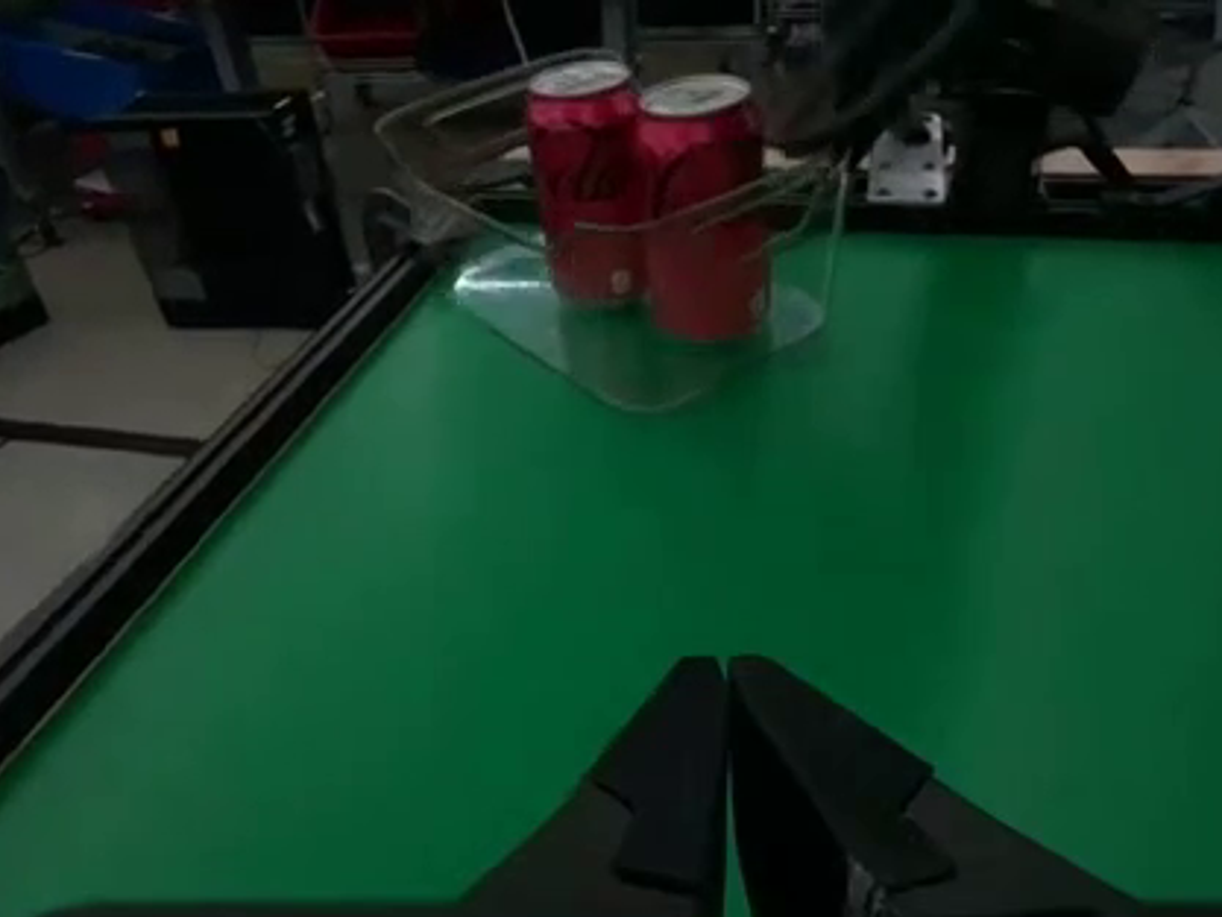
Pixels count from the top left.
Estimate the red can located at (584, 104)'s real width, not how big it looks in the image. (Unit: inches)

~2.1 in

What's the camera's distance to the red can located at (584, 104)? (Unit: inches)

~17.5 in

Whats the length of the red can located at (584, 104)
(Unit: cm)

~11.6 cm

